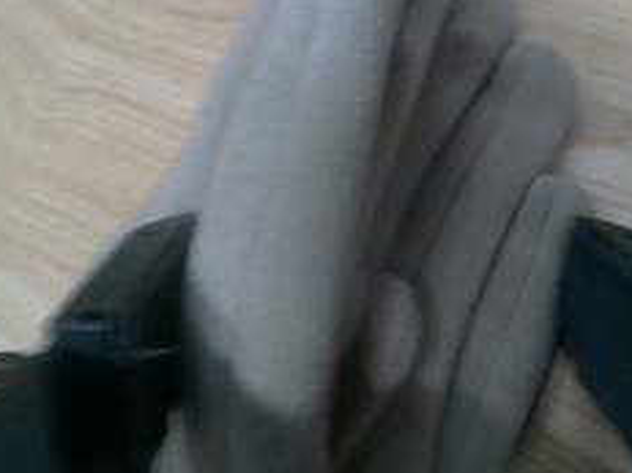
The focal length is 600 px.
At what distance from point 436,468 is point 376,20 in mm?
64

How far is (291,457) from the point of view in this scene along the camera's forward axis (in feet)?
0.246

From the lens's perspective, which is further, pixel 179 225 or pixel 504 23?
pixel 504 23

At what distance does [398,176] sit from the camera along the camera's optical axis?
9.7cm

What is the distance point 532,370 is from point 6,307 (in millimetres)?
121

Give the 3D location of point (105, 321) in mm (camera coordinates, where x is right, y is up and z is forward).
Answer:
(-23, -9, 65)

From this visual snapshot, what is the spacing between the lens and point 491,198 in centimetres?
9.5

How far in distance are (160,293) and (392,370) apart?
0.034 meters

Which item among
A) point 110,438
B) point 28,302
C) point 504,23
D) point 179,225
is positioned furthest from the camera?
point 28,302

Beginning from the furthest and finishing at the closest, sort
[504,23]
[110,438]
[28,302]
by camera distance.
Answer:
[28,302] → [504,23] → [110,438]

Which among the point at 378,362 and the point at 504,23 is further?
the point at 504,23

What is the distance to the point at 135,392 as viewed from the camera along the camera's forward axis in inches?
2.64

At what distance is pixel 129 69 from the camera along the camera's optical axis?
6.41 inches

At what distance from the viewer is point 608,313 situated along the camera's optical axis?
0.256ft

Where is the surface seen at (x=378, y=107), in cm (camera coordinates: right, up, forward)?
(0.9, 1.8, 8.2)

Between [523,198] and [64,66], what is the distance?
13.7 cm

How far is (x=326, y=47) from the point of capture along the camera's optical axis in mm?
81

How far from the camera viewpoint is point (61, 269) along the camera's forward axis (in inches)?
5.68

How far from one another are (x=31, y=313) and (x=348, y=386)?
0.092 m

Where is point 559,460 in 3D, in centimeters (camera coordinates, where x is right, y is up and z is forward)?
(4.1, -3.7, 9.9)

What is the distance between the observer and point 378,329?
0.085 meters

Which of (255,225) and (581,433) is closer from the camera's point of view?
(255,225)
